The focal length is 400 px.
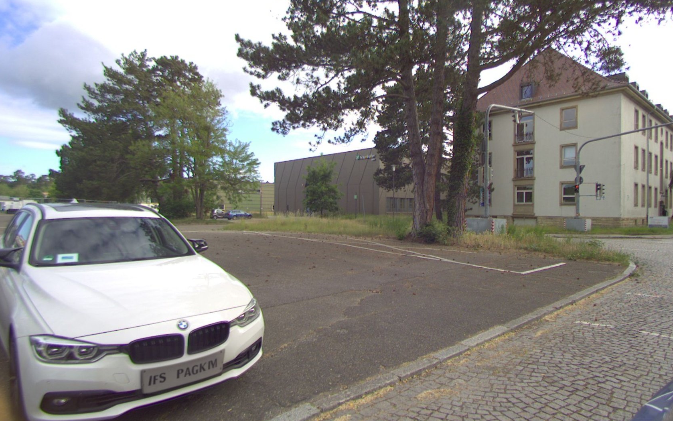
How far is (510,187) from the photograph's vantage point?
137 feet

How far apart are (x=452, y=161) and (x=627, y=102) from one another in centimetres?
2873

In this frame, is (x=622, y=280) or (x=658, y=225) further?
(x=658, y=225)

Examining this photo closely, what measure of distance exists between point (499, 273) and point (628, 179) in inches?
1343

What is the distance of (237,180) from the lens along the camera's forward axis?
40617mm

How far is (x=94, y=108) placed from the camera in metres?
42.5

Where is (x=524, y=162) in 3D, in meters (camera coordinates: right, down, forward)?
(20.35, -4.98, 43.11)

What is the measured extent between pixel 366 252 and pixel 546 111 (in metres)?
35.0

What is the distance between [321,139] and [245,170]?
2875 centimetres

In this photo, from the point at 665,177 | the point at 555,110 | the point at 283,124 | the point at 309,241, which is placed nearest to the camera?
the point at 309,241

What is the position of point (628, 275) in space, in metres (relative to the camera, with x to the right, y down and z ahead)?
(6.85, 1.48, 9.32)

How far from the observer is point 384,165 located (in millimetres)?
47189

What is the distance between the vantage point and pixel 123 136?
4318 centimetres

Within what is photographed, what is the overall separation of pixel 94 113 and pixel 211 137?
1370 cm

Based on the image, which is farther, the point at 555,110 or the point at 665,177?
the point at 665,177

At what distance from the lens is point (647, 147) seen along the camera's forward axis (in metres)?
39.7

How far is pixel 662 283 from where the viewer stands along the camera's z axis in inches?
329

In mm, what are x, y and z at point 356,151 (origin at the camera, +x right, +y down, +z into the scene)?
(3032, -8484, 59291)

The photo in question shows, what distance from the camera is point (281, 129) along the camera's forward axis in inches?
673

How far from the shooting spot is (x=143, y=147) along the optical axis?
38.8 meters

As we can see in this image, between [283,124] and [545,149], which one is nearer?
[283,124]

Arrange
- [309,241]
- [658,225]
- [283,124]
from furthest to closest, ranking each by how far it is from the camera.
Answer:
[658,225], [283,124], [309,241]

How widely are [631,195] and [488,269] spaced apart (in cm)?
3481
